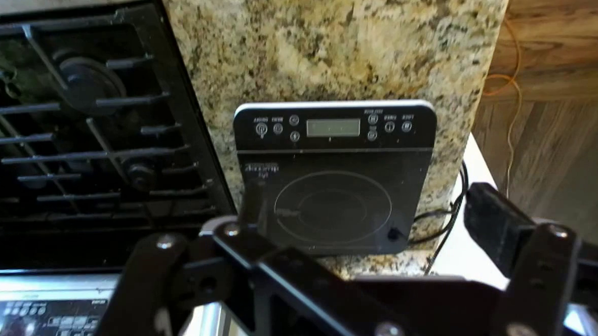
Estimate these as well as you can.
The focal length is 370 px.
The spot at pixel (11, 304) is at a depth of 70.6 cm.
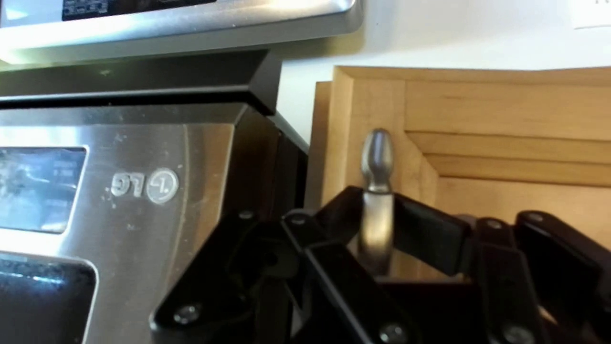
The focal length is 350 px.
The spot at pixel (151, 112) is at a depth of 19.8 cm.
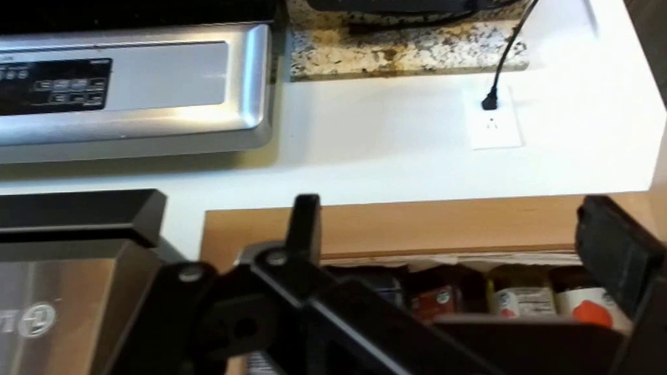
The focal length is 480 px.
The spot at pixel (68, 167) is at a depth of 80.5 cm.
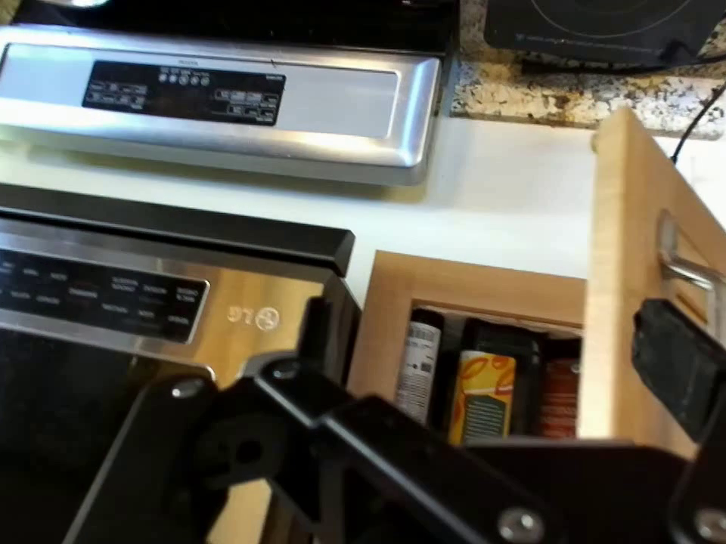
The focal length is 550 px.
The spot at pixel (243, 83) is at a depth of 82.7 cm.
